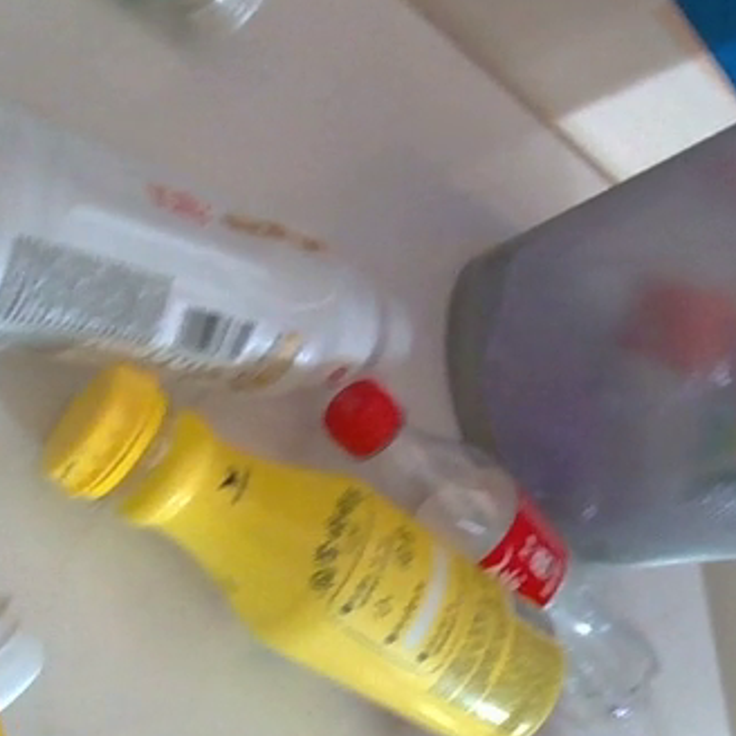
> Answer down or up: on screen, which way is the white-labelled bottle at (124, 281) from the yellow bottle at (362, 591)?
Up.
> Hey, can you tell whether the yellow bottle at (362, 591) is left or right of the gripper in this picture?
Left.
> From the camera's view, does the yellow bottle at (362, 591) sit to the right or to the left of the white-labelled bottle at (124, 281)?
Right.
